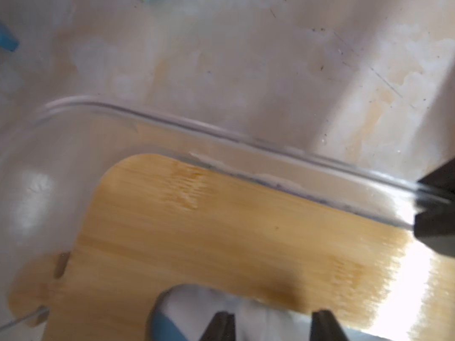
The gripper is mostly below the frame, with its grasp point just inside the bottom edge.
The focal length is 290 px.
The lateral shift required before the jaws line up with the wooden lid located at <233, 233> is 13 millimetres left.
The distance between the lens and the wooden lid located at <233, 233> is 101 millimetres.
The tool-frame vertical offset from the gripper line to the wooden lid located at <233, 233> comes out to 23 millimetres up.
